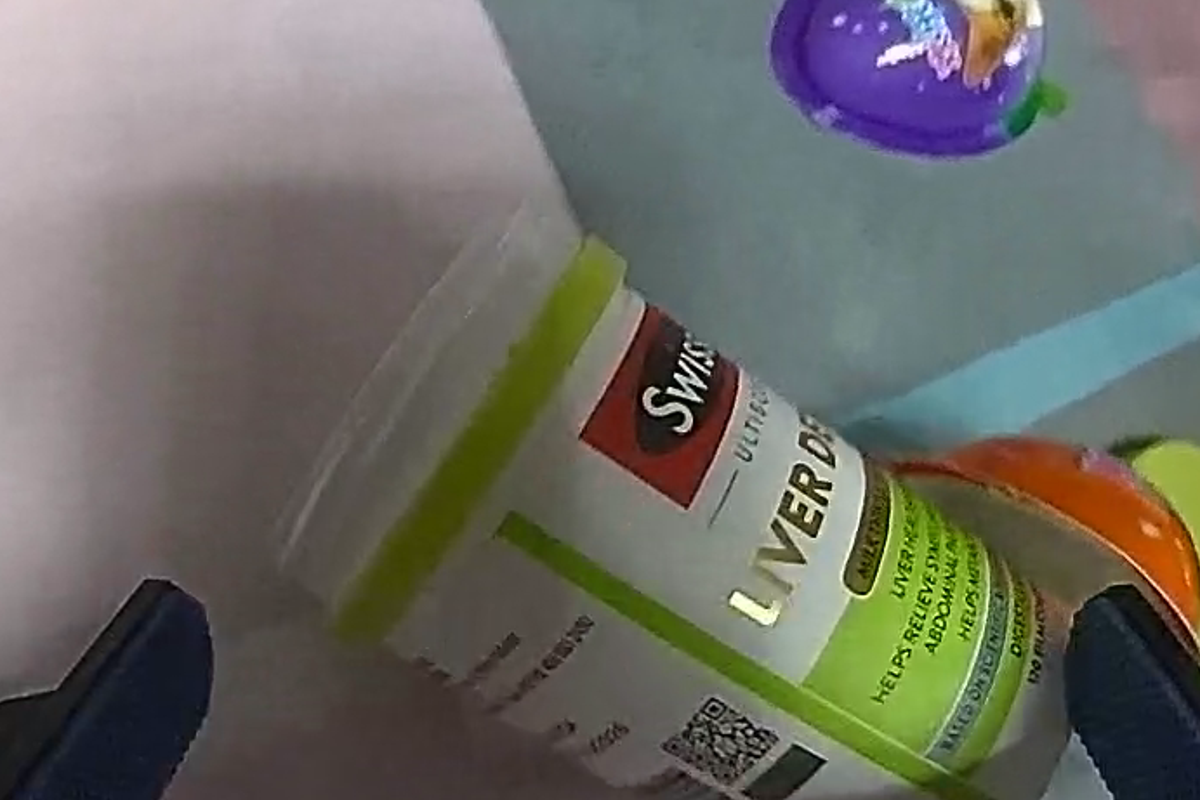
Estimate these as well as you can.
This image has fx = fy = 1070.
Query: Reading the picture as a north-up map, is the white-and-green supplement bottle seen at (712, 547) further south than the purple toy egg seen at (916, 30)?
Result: yes
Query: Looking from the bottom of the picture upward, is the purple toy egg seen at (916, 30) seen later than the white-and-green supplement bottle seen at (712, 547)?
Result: yes
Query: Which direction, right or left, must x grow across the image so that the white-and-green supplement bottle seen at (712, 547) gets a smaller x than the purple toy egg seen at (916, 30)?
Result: right
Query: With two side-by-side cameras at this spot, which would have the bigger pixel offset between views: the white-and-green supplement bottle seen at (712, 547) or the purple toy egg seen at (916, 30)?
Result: the white-and-green supplement bottle
